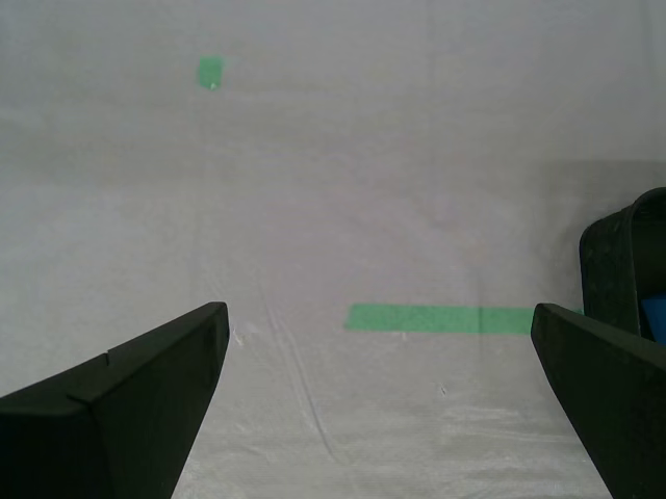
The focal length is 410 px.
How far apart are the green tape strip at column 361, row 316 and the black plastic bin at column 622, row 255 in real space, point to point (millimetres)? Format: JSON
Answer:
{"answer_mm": 170}
